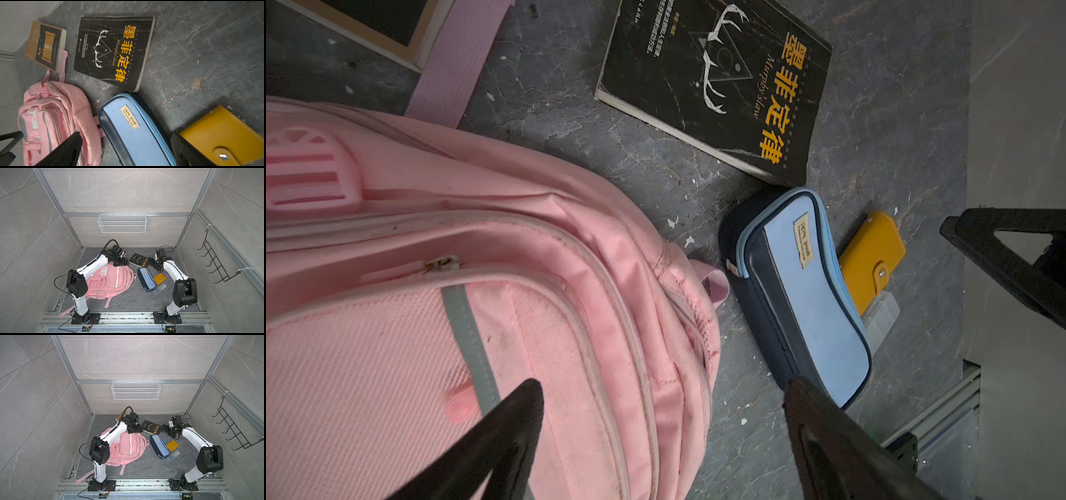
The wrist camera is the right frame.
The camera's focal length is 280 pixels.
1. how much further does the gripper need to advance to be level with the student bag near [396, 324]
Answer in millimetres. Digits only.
41
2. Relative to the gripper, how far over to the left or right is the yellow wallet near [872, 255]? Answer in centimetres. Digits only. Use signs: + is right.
25.3
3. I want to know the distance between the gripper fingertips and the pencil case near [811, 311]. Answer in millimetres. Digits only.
240
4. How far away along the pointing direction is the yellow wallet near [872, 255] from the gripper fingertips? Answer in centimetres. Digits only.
22.7
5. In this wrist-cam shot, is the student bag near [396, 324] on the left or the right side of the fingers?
left
